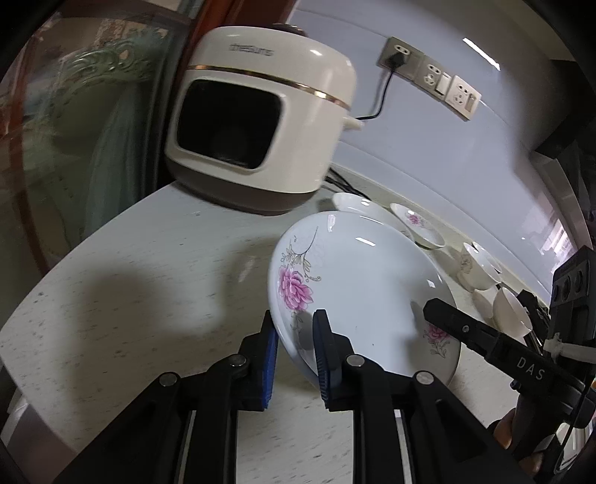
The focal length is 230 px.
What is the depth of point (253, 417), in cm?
10.5
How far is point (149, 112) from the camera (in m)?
0.311
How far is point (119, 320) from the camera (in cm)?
11.5
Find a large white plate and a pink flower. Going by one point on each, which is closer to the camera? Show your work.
Large white plate: at (346, 264), depth ≈ 16.6 cm
Pink flower: at (294, 293), depth ≈ 12.8 cm
Compare the depths: 12.8 < 16.6
Answer: pink flower
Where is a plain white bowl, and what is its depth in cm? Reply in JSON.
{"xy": [476, 273], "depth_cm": 29.6}
